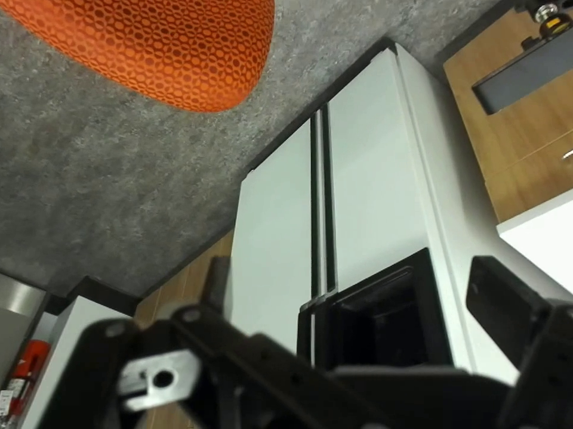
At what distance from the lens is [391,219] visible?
1.04 meters

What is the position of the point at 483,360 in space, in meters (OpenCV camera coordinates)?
(0.335, 0.250, 0.768)

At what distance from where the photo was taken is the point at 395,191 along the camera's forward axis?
108.4 centimetres

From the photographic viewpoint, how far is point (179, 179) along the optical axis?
7.229 ft

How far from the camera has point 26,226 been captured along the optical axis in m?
2.58

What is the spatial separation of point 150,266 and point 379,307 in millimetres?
2077

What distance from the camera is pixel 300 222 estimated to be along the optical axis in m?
1.39

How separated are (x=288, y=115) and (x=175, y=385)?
180.7cm

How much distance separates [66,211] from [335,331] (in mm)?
2038

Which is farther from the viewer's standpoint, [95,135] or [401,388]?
[95,135]

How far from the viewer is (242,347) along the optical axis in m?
0.10

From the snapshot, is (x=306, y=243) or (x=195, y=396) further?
(x=306, y=243)

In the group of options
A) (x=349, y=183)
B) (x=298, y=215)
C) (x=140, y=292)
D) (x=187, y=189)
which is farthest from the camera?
(x=140, y=292)

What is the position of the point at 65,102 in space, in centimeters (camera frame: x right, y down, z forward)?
(-99.7, -50.5, 192.0)

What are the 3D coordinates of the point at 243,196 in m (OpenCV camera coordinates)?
(-0.187, -0.077, 1.890)

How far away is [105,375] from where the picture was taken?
9.1 cm

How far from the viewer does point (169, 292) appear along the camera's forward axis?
8.326ft

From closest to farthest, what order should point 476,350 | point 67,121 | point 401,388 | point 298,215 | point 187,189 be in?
1. point 401,388
2. point 476,350
3. point 298,215
4. point 67,121
5. point 187,189

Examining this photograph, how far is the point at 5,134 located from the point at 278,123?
1.35m

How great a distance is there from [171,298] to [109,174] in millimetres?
768

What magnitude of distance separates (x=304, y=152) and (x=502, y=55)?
695mm

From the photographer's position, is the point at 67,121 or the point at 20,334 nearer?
the point at 67,121

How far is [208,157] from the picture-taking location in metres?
2.08
